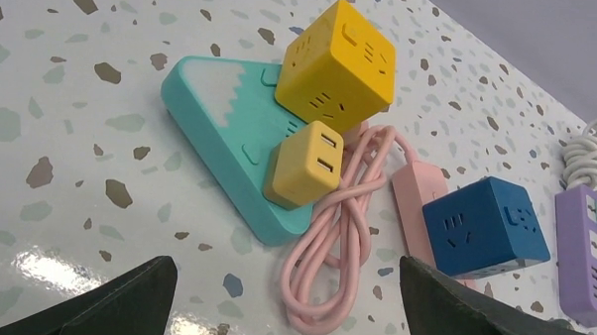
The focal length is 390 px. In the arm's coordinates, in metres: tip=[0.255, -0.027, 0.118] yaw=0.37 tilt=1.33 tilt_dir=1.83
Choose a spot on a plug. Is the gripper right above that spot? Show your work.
Plug: at (304, 167)
Spot straight below the gripper: (215, 314)
Error right in the picture ~ 0.023 m
Error up in the picture ~ 0.067 m
Picture right, in the arm's axes = (cos(yaw), sin(yaw)) = (cos(0.37), sin(0.37)) = (0.932, 0.362)
Picture up, in the arm's axes = (-sin(yaw), cos(yaw)) = (-0.362, 0.932)
Move = error right * picture right + error up * picture up = 0.023 * (0.932, 0.362) + 0.067 * (-0.362, 0.932) = (-0.003, 0.071) m
Target = tip + move = (0.255, -0.027) + (-0.003, 0.071) = (0.252, 0.044) m
Length of the move = sqrt((-0.003)**2 + 0.071**2) = 0.071 m
Lined up (within 0.02 m)? 0.071 >= 0.02, so no
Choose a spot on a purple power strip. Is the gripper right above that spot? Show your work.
Purple power strip: at (589, 282)
Spot straight below the gripper: (215, 314)
Error right in the picture ~ 0.362 m
Error up in the picture ~ 0.054 m
Picture right, in the arm's axes = (cos(yaw), sin(yaw)) = (cos(0.37), sin(0.37)) = (0.932, 0.362)
Picture up, in the arm's axes = (-sin(yaw), cos(yaw)) = (-0.362, 0.932)
Move = error right * picture right + error up * picture up = 0.362 * (0.932, 0.362) + 0.054 * (-0.362, 0.932) = (0.318, 0.181) m
Target = tip + move = (0.255, -0.027) + (0.318, 0.181) = (0.573, 0.154) m
Length of the move = sqrt(0.318**2 + 0.181**2) = 0.366 m
Lined up (within 0.02 m)? 0.366 >= 0.02, so no
